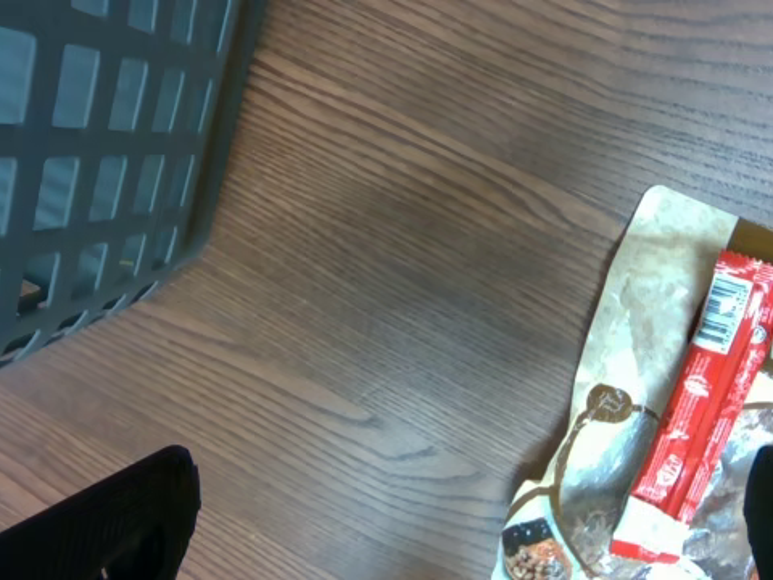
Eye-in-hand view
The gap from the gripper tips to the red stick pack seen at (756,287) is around 175 mm.
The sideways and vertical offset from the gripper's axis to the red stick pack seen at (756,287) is 122 mm right and 21 mm down.
